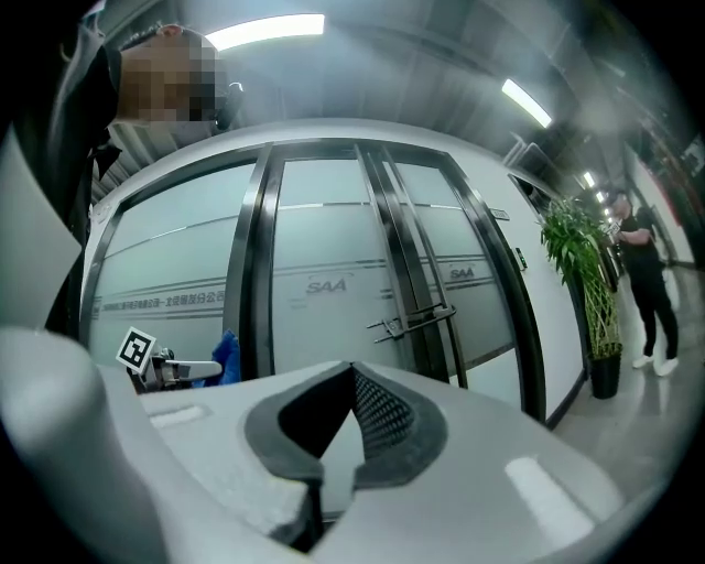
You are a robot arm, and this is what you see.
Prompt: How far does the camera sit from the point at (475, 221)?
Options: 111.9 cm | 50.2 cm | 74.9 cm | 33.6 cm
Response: 111.9 cm

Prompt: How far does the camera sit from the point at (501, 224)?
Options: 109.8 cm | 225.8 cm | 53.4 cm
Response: 109.8 cm

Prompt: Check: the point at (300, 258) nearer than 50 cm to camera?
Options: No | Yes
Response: No

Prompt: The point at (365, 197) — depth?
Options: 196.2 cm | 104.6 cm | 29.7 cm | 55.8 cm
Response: 104.6 cm

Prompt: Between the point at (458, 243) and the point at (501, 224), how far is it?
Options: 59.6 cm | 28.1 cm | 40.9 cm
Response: 59.6 cm

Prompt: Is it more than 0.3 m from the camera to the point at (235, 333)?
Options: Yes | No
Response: Yes

